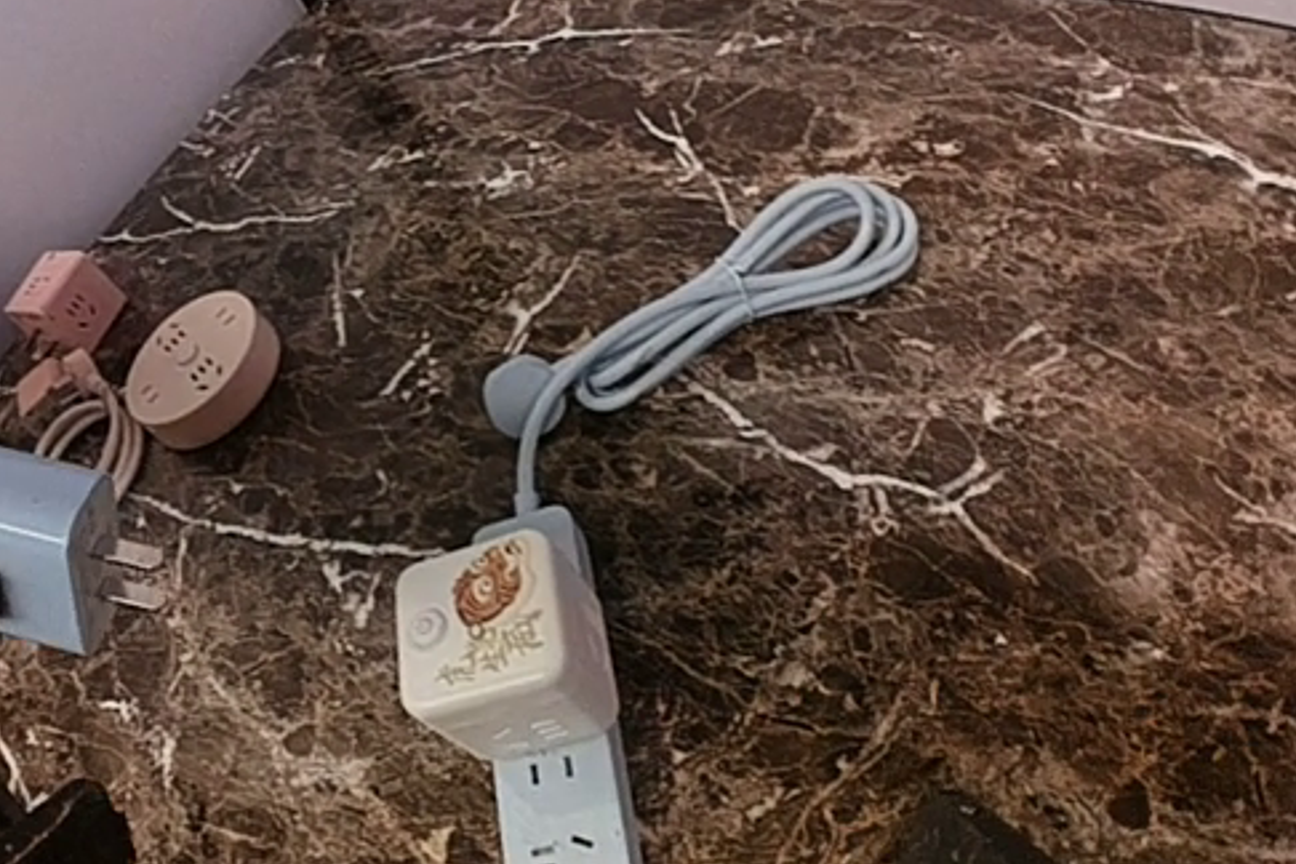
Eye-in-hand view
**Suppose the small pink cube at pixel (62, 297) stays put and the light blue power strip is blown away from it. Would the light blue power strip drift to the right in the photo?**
Yes.

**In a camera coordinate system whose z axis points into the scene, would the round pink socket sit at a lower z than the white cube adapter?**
No.

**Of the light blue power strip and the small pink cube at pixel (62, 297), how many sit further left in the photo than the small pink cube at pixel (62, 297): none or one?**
None.

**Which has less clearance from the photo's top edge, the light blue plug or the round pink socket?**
The round pink socket.

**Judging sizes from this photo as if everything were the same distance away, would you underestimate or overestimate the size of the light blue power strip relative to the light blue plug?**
Underestimate.

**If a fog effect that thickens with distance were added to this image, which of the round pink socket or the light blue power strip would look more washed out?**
The round pink socket.

